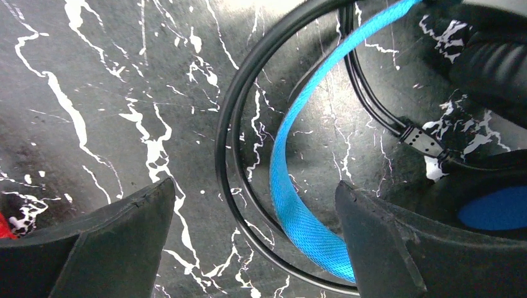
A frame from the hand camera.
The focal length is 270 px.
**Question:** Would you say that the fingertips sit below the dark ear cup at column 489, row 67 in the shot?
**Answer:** Yes.

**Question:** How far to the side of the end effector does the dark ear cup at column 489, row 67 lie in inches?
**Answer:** Seen from the wrist camera, the dark ear cup at column 489, row 67 is offset from the fingertips by 4.0 inches right.

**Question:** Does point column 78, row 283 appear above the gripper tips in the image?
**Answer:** No.

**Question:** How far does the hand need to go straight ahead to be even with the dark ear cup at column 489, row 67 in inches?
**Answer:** Moving straight along its axis, the tool tip reaches the level of the dark ear cup at column 489, row 67 after 0.8 inches.

